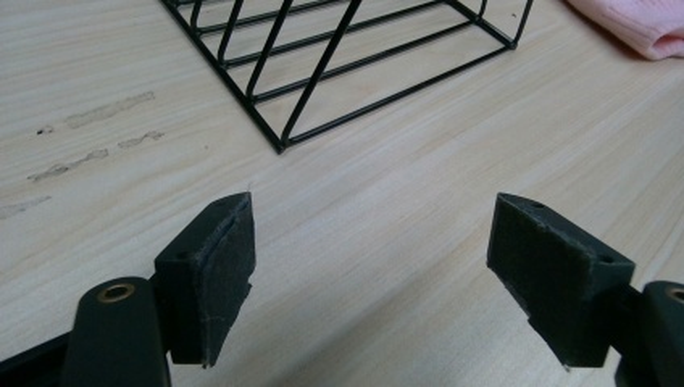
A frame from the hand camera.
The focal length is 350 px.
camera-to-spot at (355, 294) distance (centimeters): 13.6
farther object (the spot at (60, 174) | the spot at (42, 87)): spot at (42, 87)
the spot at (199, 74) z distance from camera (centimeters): 18.6
